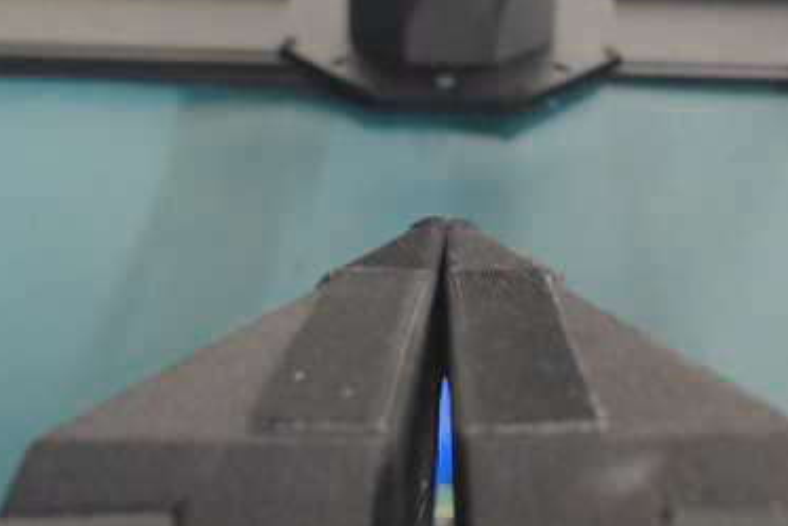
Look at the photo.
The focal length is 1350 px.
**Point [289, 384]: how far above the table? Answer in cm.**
It's 31.4 cm up.

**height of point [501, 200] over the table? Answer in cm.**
It's 0.0 cm up.

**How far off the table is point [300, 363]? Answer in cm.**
It's 31.3 cm up.

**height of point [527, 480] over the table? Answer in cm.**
Its height is 31.9 cm.

